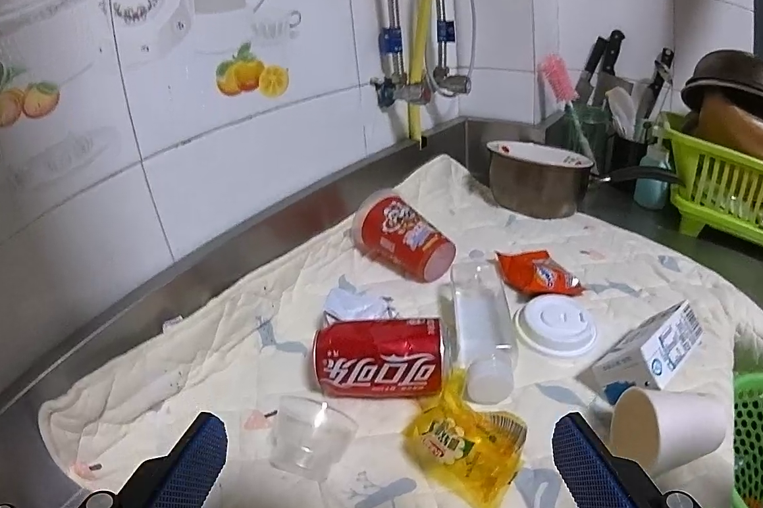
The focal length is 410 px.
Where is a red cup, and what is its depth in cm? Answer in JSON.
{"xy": [403, 235], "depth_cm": 47.4}
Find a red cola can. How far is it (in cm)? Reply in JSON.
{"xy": [379, 364], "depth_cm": 32.1}
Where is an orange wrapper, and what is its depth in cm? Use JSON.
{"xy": [537, 274], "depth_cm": 42.7}
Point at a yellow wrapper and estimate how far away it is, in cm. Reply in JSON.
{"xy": [468, 443], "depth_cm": 24.6}
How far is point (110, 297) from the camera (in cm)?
30.7
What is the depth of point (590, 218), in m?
0.617
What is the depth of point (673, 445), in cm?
22.1
